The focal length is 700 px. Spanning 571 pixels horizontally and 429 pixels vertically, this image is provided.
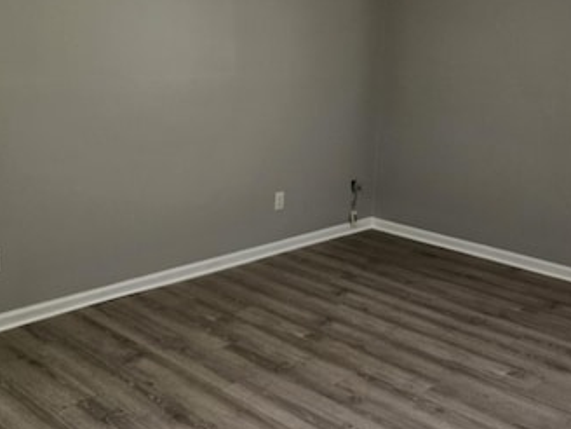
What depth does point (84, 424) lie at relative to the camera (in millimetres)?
2757

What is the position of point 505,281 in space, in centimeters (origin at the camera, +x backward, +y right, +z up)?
(-442, 136, -41)

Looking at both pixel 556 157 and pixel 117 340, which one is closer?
pixel 117 340

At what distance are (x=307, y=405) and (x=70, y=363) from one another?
3.56ft

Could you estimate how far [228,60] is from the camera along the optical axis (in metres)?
4.19

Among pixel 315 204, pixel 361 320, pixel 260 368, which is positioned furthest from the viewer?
pixel 315 204

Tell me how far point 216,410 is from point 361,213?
2752 mm

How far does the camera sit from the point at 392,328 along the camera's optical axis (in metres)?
3.72

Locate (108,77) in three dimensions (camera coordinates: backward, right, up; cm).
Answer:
(-364, -93, 72)

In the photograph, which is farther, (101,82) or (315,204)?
(315,204)

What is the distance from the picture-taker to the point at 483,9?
180 inches

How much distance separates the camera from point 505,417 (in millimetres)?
2923

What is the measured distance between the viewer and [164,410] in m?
2.87

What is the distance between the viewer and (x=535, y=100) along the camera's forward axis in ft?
14.7

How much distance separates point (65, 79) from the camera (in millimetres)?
3468

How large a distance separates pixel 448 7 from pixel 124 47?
231cm

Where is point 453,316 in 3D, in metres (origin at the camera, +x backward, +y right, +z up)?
(-3.88, 0.91, -0.54)

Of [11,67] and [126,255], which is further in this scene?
[126,255]

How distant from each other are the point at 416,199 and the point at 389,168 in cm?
32

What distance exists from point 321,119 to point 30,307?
2305 millimetres

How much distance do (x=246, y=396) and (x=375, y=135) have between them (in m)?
2.80

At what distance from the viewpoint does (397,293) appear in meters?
4.18

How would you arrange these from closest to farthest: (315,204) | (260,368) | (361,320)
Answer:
(260,368)
(361,320)
(315,204)
